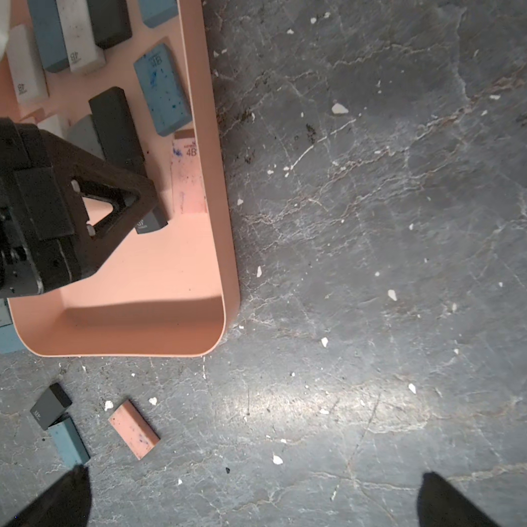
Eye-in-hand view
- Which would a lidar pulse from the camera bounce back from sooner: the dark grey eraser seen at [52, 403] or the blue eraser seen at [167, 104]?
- the blue eraser
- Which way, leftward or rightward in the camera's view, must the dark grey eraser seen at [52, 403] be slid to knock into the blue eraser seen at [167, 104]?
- rightward
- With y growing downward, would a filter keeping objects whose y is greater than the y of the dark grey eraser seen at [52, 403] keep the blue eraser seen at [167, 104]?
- no
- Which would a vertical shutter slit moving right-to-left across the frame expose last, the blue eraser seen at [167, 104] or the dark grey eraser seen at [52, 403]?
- the dark grey eraser
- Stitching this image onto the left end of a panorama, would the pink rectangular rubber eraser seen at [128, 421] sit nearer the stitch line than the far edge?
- no
